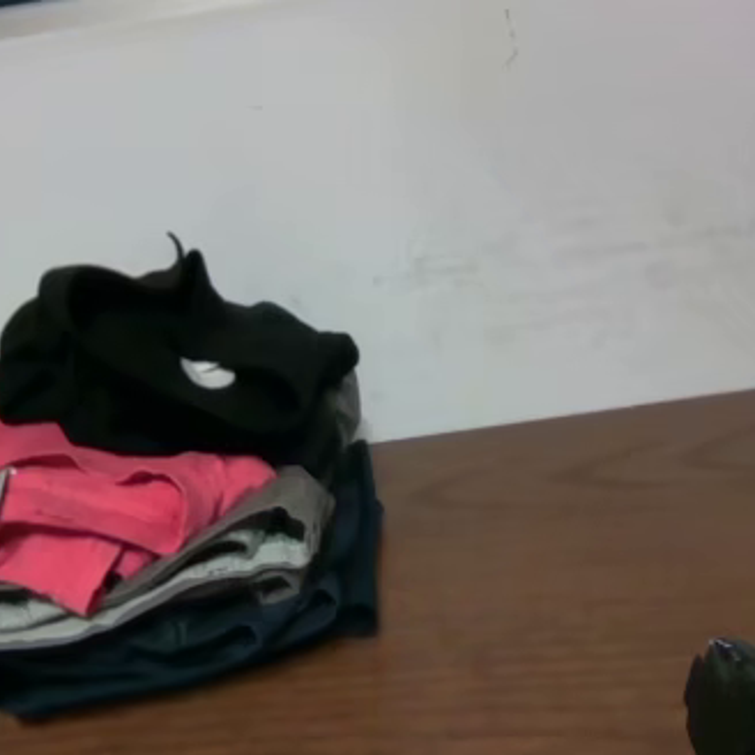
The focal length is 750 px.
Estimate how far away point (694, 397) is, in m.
0.648
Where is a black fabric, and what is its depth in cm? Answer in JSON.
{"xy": [97, 341], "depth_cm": 37.7}
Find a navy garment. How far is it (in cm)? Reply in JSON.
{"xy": [194, 641], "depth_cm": 37.6}
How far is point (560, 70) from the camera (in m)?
0.545
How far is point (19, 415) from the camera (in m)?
0.423
